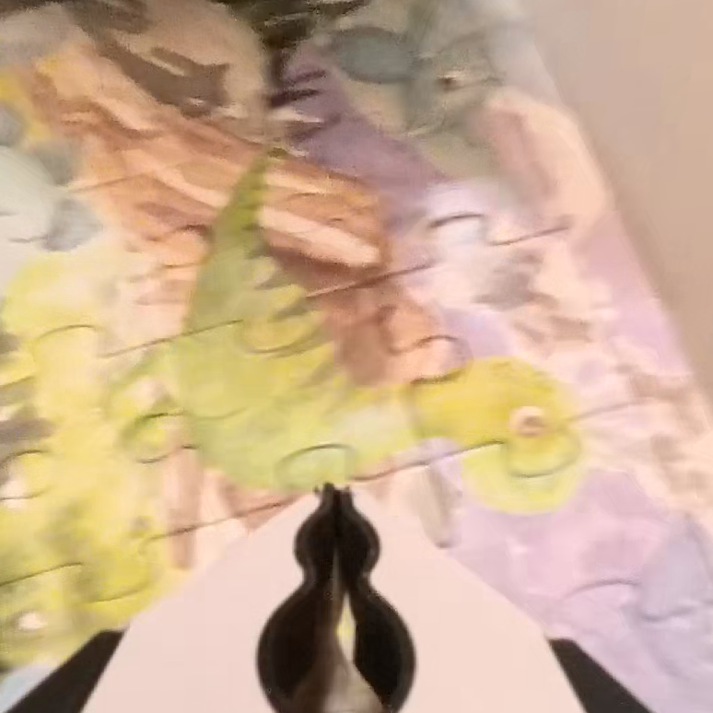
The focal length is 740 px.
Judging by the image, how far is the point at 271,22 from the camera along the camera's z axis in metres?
0.221

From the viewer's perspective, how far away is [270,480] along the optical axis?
0.518 ft

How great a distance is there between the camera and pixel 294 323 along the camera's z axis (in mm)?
177

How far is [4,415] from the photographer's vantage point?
0.548 ft

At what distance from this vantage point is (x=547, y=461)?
0.520 ft

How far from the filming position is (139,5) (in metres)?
0.225

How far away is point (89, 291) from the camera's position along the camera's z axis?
183 mm

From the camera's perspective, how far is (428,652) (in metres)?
0.086
